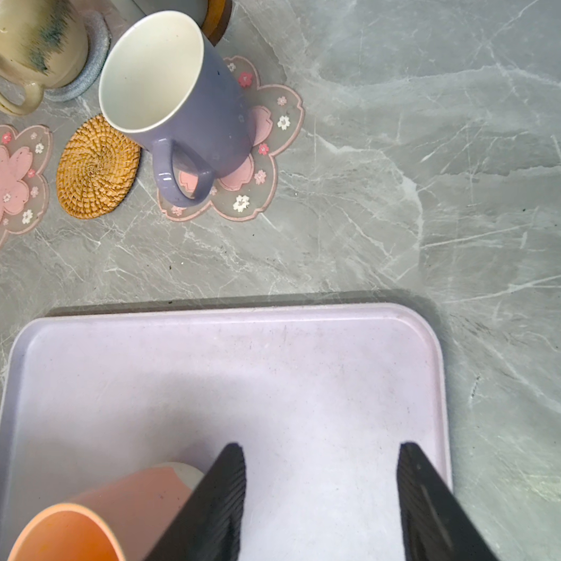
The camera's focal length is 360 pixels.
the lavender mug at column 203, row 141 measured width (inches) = 3.2
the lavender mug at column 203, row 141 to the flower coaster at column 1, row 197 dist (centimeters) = 30.6
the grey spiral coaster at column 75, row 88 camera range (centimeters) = 39.4
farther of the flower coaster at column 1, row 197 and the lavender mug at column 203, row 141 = flower coaster
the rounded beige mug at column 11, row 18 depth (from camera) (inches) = 12.4
